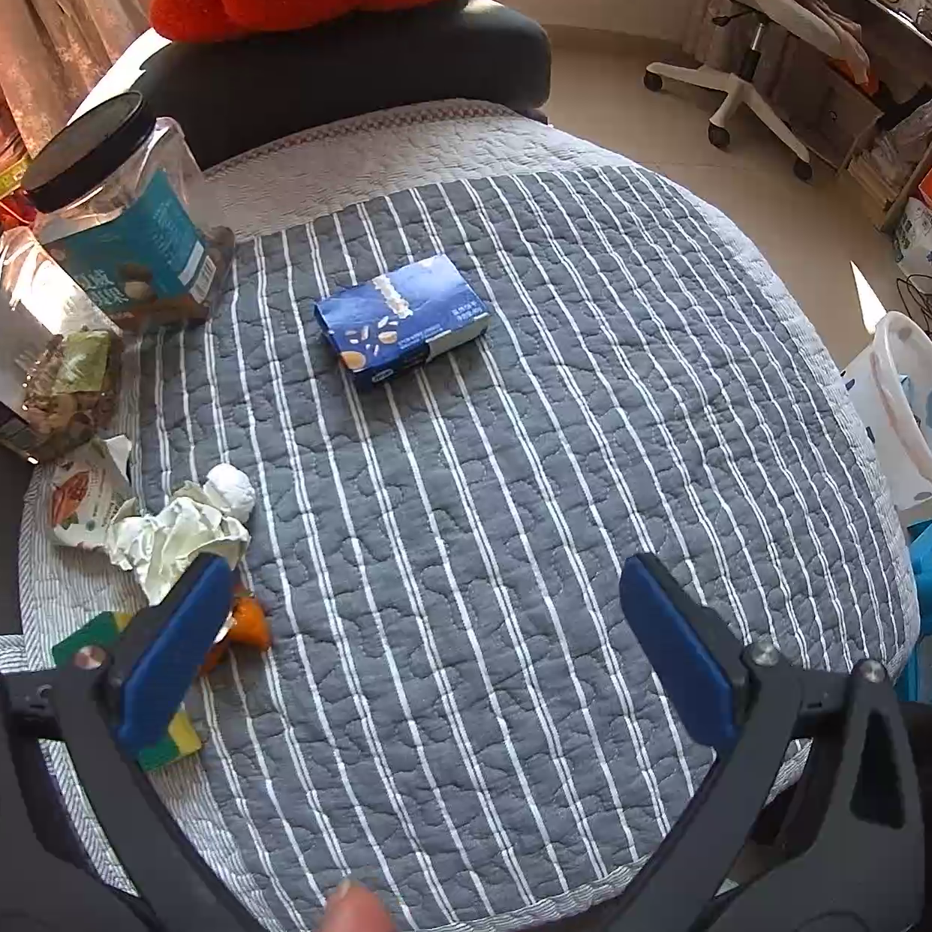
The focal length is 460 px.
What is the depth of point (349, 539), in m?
0.238
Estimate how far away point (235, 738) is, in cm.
19.1
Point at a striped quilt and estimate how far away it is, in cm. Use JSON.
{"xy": [520, 527], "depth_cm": 23.9}
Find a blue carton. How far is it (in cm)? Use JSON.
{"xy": [404, 321], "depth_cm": 26.5}
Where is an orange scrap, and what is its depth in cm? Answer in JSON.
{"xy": [246, 625], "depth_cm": 20.3}
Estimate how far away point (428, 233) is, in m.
0.317
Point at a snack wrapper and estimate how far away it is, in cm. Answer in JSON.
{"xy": [85, 497], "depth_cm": 23.3}
